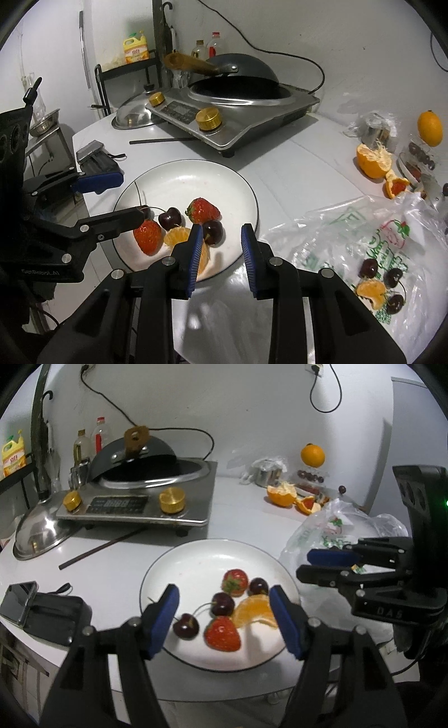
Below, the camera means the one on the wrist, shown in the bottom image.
Looking through the camera, the dark chopstick at (98, 549) is about twenty-five centimetres away.
The distance separating the orange segment at (253, 611) and the white plate at (196, 549) is roughly twelve centimetres.
Measured from the camera, the orange segment at (253, 611) is seventeen centimetres away.
In this photo, of the spot at pixel (82, 587) and the wok at (158, 467), the more distant one is the wok at (158, 467).
From the look of it, the white plate at (196, 549) is twenty-five centimetres from the camera.
The estimated depth of the whole orange at (313, 455) from the camera is forty-nine centimetres.
Straight-line distance, the wok at (158, 467) to the whole orange at (313, 455): fifty-one centimetres.
